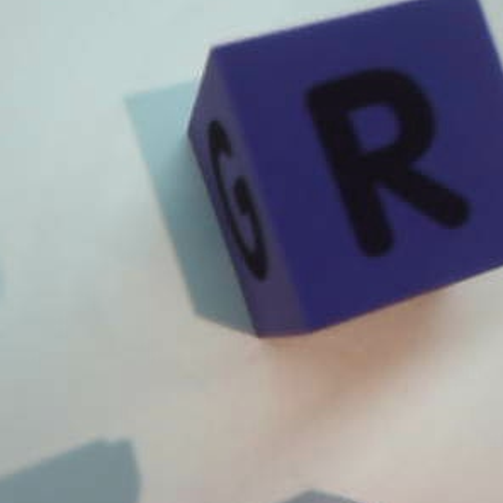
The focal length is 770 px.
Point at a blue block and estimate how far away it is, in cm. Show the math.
Pixel: (359, 141)
Endpoints: (319, 22), (412, 295)
Size in pixels = √((412 − 319)² + (295 − 22)²) = 288 px
True size ≈ 5.0 cm
Depth = focal length × true size / size in pixels = 770 × 5.0 / 288 = 13.4 cm
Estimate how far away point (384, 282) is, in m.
0.132
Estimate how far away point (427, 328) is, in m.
0.187
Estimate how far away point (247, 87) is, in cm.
13.0
